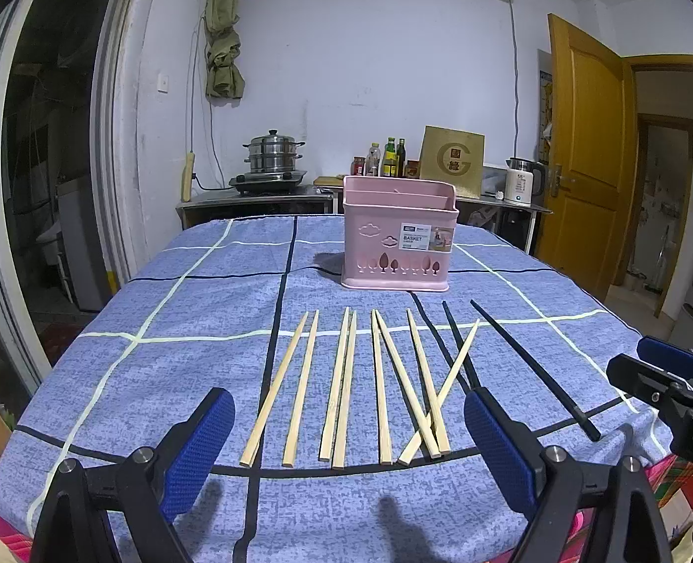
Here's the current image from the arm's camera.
Question: For this image, determine the depth of the wooden door at <586, 157>.
Answer: 1234 mm.

Question: Relative to the camera, is the blue checked tablecloth at <181, 305> farther off than the steamer pot at <271, 157>? Yes or no?
Answer: No.

Question: What's the depth to the steel counter at <254, 200>?
Answer: 1267 mm.

Question: Quick one: depth of the gold box at <450, 161>?
Answer: 1237 mm.

Question: How far into the scene is the kettle at <522, 182>, counting from the camera?
Answer: 1250 mm.

Question: Is the distance from the camera to pixel <182, 245> smaller than the distance from the camera to the pink utensil basket at <398, 234>? Yes or no?
Answer: No.

